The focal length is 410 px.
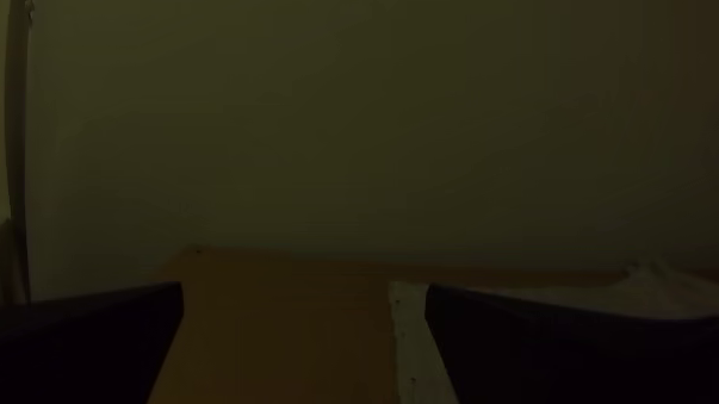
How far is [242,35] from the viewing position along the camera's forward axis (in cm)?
53.1

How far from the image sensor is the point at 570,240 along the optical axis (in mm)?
593

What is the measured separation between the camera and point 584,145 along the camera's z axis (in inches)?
22.20

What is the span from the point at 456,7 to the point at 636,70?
1.070 feet

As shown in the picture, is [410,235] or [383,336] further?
[410,235]

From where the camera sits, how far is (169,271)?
0.448 m

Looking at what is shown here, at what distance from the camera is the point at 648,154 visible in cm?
56.6

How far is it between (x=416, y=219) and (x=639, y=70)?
17.92 inches

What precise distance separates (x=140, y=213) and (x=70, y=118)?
8.26 inches

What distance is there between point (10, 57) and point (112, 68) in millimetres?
252

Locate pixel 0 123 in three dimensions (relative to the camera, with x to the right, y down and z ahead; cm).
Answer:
(-67.1, -14.7, 54.9)

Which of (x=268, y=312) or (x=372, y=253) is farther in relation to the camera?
(x=372, y=253)

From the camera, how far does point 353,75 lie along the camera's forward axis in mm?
545

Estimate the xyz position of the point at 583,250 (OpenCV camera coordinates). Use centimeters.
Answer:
(36.7, 8.1, 59.7)

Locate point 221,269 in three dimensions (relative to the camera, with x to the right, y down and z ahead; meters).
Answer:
(-0.162, 0.082, 0.466)

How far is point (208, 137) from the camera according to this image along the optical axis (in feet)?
1.847

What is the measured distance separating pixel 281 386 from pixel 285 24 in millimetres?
461

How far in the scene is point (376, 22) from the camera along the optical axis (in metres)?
0.529

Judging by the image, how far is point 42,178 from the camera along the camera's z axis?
580 mm

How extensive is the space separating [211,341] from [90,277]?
1.526 feet

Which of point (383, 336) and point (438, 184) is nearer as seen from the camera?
point (383, 336)
